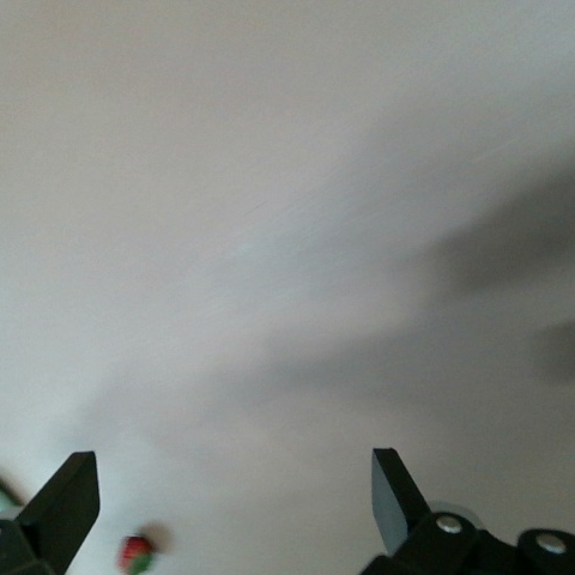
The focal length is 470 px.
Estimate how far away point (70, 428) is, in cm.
42.5
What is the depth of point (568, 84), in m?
0.129
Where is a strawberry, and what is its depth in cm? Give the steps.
Position in the image: (134, 552)
Edges: (120, 555), (155, 555)
Span in pixels = 155 - 120 = 35 px
Real span: about 3.1 cm
Distance = focal length * real span / span in pixels = 470 * 3.1 / 35 = 41.6 cm
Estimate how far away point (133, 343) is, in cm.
30.9
